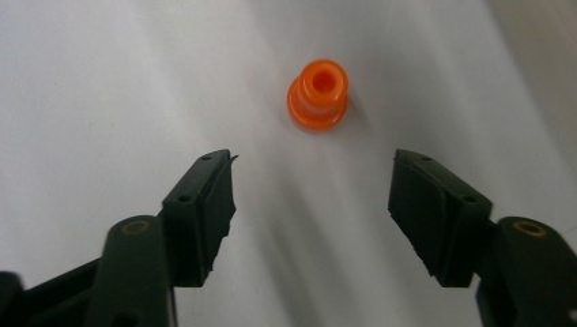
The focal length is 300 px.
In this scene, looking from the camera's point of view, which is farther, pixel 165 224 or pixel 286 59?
pixel 286 59

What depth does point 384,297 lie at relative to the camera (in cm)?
14.0

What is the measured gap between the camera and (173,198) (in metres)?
0.07

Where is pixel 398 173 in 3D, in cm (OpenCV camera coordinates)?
(3.6, 0.3, 9.7)

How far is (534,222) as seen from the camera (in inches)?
2.69

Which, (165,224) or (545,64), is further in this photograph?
(545,64)

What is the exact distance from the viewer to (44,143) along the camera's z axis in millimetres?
137

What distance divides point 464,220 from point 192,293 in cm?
11.9

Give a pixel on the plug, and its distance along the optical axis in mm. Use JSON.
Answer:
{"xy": [317, 94], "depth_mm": 103}

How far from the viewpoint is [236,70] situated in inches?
5.59

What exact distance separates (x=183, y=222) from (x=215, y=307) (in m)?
0.09

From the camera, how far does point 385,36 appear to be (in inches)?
5.69

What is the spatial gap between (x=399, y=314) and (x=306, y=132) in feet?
0.32

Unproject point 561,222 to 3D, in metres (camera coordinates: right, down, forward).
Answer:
(0.133, 0.029, 0.143)

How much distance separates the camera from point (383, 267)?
0.460 feet

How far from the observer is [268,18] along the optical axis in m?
0.14

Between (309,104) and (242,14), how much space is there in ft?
0.23
